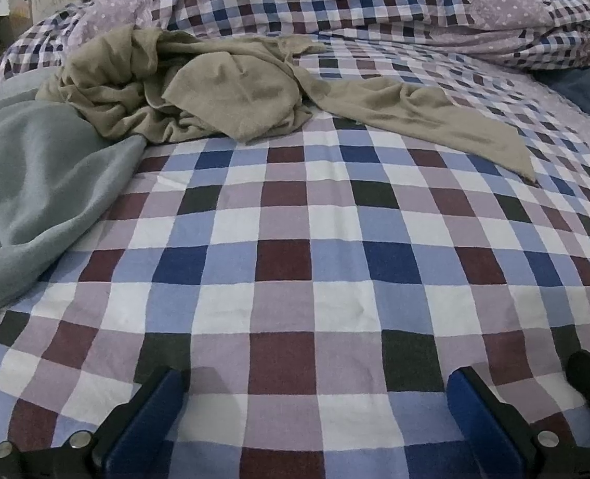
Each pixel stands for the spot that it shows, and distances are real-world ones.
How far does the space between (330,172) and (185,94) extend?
0.142 meters

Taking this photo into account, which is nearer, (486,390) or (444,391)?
(486,390)

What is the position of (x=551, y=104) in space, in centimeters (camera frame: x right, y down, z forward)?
(46.8, -27.5, 41.8)

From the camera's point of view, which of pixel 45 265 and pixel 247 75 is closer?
pixel 45 265

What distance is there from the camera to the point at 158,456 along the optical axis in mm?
83

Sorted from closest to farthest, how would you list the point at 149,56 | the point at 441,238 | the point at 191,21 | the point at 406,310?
the point at 406,310 → the point at 441,238 → the point at 149,56 → the point at 191,21

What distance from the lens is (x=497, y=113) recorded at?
0.316 metres

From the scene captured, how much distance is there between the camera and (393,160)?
0.698 feet

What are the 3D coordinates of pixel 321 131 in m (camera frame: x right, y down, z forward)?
(0.020, -0.085, 0.243)

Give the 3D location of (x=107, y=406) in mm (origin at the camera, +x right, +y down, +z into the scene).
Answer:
(-74, 61, 96)

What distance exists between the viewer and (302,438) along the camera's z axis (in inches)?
3.51

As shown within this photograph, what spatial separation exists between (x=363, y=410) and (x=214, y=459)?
0.176 feet

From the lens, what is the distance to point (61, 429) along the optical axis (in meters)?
0.086

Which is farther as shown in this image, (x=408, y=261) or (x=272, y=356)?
(x=408, y=261)

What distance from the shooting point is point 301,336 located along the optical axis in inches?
4.71

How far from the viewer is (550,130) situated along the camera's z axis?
308 mm

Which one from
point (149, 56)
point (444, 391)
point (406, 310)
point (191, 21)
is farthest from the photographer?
point (191, 21)

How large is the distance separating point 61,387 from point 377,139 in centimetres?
25.4

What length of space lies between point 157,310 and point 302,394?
0.073 meters

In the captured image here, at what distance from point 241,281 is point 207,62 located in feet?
0.680

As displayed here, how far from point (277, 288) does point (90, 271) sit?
105 millimetres

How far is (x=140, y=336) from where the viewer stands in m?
0.121

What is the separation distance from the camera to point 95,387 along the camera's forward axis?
0.335 ft
